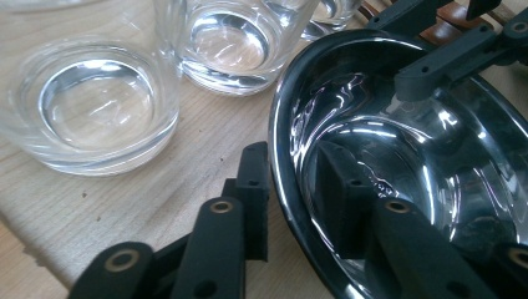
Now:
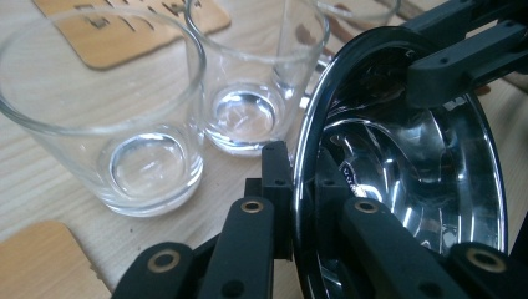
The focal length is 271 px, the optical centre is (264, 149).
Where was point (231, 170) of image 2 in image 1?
[215, 112]
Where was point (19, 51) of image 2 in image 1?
out of view
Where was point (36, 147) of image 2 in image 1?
out of view
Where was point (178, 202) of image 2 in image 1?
[148, 155]
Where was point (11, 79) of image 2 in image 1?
out of view
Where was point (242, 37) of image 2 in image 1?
out of view
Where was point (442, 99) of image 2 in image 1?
moved
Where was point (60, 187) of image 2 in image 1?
out of view
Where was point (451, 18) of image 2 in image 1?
moved
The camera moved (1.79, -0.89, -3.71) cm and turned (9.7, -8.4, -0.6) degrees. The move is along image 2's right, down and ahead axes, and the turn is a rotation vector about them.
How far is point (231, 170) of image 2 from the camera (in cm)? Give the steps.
In image 1: (215, 112)
Lens distortion: small
With the camera's turn undone = (215, 112) rotated by (-9.7, 8.4, 0.6) degrees = (256, 158)
Parallax in x = 256 - 231 = 25 px
Pixels from centre = 256 - 264 = -8 px
Depth = (focal length * move right - pixels from centre * move ahead) / parallax = (271 * 1.79 - (-8) * (-3.71)) / 25 = (485.09 - 29.68) / 25 = 455.41 / 25 = 18.2 cm
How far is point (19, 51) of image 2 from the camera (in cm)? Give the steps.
In image 1: out of view, so can't triangulate
Depth ≈ 10.6 cm
